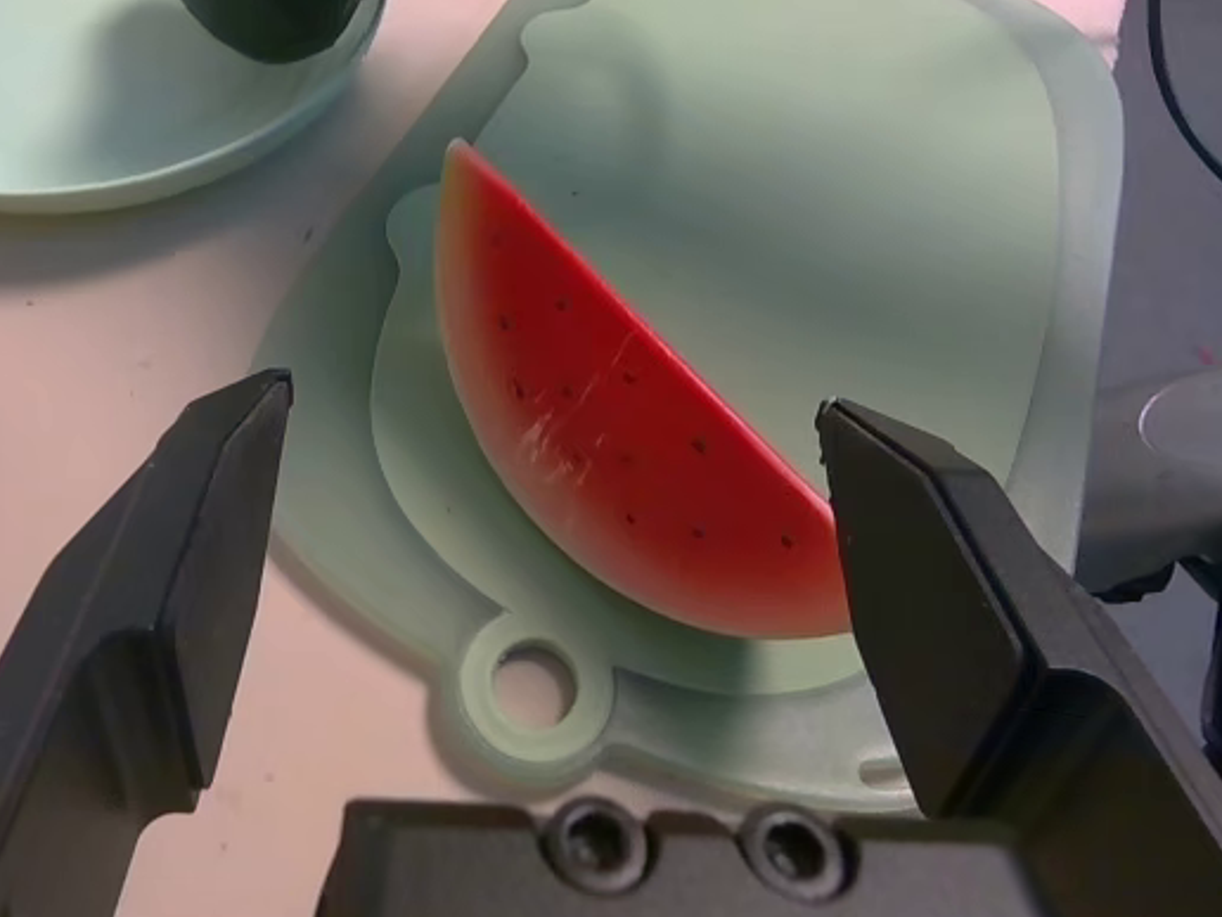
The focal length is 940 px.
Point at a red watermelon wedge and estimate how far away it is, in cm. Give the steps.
Pixel: (616, 449)
Edges: (436, 266), (806, 637)
Span in pixels = sqrt((806 - 436)**2 + (637 - 266)**2) = 524 px
Real span ~ 10.3 cm
Depth = focal length * real span / span in pixels = 940 * 10.3 / 524 = 18.5 cm
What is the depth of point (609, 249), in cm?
26.1
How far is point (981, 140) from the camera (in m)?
0.286
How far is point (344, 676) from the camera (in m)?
0.197
